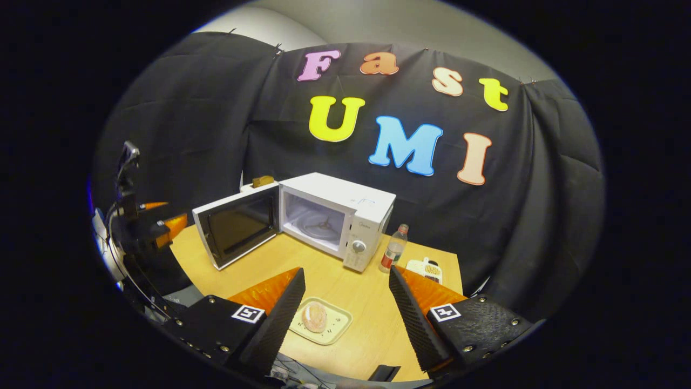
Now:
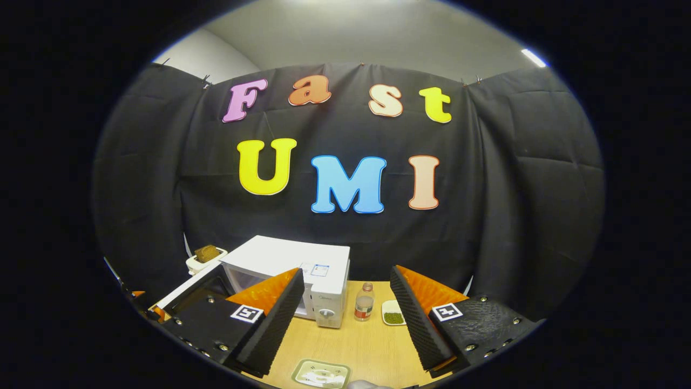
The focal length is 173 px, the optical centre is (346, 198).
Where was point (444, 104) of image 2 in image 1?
[501, 94]
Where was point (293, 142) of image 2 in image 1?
[362, 102]
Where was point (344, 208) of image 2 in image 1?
[398, 165]
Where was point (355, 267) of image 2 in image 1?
[393, 222]
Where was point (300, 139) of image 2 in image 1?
[368, 100]
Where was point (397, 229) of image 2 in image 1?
[441, 196]
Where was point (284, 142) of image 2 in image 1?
[354, 101]
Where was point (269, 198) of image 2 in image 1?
[332, 144]
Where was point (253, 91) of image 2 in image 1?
[328, 58]
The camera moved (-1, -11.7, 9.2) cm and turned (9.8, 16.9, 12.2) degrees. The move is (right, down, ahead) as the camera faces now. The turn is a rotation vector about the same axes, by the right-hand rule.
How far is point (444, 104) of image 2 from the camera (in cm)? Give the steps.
In image 1: (501, 94)
Lens distortion: too large to triangulate
Estimated depth ≈ 73.3 cm
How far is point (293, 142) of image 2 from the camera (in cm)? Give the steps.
In image 1: (362, 102)
Lens distortion: too large to triangulate
Estimated depth ≈ 76.2 cm
